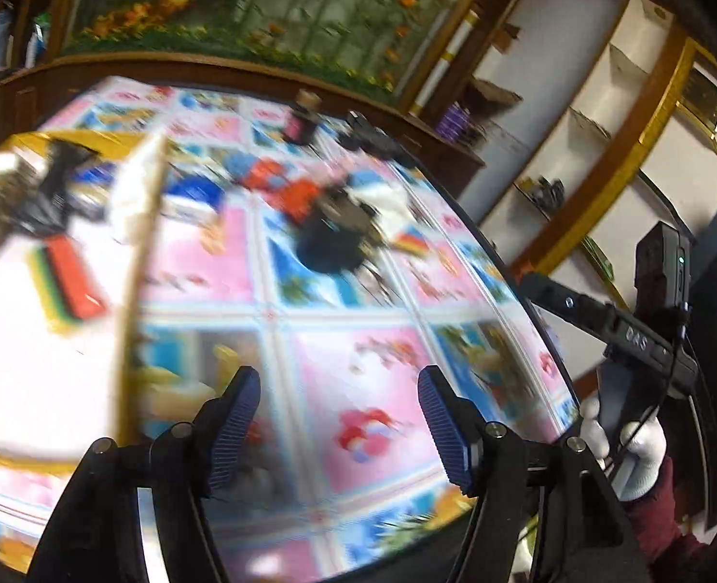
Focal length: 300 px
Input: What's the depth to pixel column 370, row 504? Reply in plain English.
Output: Approximately 15.6 cm.
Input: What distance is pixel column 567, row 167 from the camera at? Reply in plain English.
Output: That's 112.3 cm.
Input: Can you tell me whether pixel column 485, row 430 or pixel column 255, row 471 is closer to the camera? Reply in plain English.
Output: Should be pixel column 485, row 430.
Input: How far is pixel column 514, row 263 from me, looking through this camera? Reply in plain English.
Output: Roughly 131.9 cm from the viewpoint.
